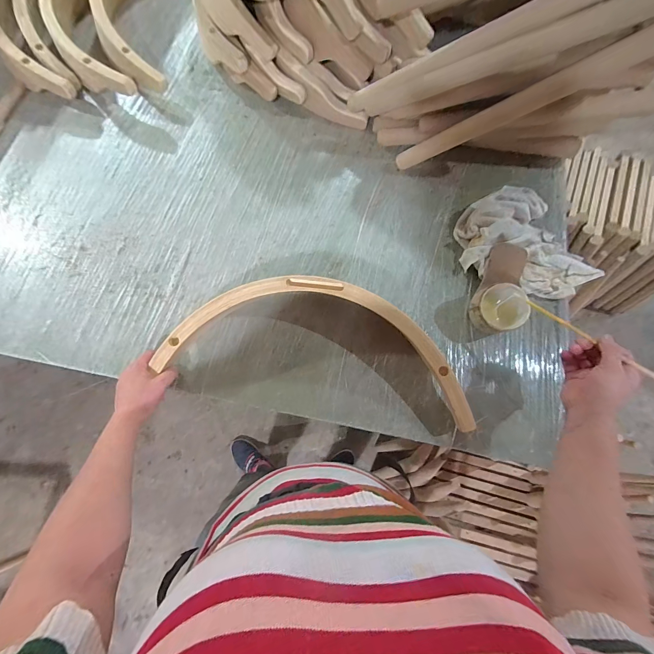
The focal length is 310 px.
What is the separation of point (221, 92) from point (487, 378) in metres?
0.832

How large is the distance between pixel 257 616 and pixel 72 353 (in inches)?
22.36

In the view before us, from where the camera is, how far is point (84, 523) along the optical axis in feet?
0.976

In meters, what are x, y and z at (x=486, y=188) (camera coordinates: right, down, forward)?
(0.327, -0.284, 0.637)

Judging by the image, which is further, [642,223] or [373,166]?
[642,223]

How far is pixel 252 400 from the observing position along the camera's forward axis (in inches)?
20.60

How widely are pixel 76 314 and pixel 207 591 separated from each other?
0.571 m

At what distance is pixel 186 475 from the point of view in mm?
1237

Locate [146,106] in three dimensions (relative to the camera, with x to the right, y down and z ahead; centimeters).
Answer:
(-40.7, -49.6, 70.0)

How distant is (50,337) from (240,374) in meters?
0.354

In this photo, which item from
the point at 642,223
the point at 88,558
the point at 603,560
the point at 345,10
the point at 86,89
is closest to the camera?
the point at 88,558

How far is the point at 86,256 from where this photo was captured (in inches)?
23.72

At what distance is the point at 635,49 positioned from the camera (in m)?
0.424

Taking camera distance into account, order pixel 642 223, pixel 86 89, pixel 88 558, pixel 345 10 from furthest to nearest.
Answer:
pixel 642 223 > pixel 86 89 > pixel 345 10 > pixel 88 558

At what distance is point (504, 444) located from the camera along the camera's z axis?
51.1 cm

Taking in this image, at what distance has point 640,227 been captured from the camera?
3.366 feet

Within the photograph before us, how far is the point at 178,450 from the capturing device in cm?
123.5

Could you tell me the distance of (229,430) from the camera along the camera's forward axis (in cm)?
126.3

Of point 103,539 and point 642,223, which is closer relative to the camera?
point 103,539

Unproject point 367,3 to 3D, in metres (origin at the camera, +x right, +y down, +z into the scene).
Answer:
(0.076, -0.606, 0.581)

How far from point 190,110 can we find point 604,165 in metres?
1.367

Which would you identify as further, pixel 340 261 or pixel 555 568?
pixel 340 261

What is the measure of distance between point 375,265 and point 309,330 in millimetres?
179
